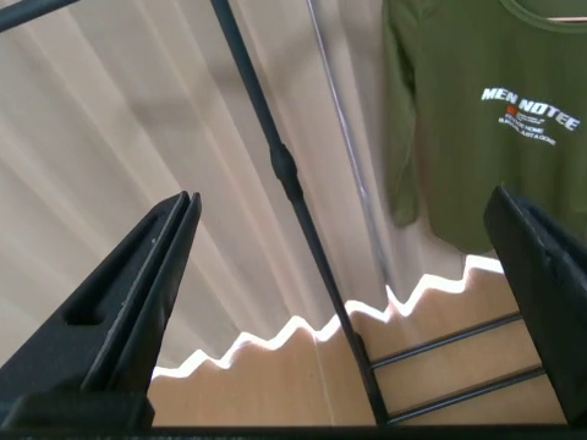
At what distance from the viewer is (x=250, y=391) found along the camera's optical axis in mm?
1274

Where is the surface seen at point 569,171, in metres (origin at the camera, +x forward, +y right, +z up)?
(0.593, 0.420, 0.074)

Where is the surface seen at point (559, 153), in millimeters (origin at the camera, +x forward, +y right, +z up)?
(584, 399, 100)

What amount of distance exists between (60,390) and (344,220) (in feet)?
3.289

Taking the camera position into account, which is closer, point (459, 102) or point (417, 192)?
point (459, 102)

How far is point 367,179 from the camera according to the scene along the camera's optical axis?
946 millimetres

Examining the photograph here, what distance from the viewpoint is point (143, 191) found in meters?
0.960

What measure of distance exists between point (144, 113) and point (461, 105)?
1.921 ft

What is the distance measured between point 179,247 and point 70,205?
91.9 cm

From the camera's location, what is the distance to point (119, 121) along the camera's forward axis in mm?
813

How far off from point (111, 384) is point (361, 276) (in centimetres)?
116.4

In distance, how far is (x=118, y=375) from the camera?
0.094 metres

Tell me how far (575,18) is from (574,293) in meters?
0.533

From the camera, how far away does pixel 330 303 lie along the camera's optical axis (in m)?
1.274

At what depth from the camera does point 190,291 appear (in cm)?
119.2

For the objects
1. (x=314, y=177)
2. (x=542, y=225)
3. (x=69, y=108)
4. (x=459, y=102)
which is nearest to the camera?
(x=542, y=225)

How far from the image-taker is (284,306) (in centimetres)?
131.3

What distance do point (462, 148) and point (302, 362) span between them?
0.862 metres

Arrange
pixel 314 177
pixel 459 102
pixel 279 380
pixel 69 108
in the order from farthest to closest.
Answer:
pixel 279 380
pixel 314 177
pixel 69 108
pixel 459 102

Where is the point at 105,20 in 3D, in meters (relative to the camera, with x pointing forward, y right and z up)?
(0.693, -0.316, 0.338)

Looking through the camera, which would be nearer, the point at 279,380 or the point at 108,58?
the point at 108,58

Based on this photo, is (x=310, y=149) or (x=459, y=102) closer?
(x=459, y=102)

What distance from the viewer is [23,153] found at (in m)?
0.833
